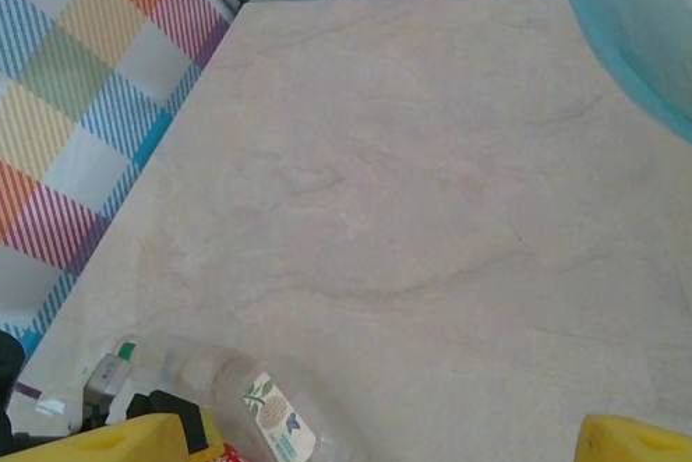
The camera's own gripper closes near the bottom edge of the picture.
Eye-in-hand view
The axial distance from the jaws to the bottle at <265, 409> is 234 mm.
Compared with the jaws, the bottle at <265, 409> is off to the left.
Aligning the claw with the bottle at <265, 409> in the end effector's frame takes 81 mm left and 215 mm down.
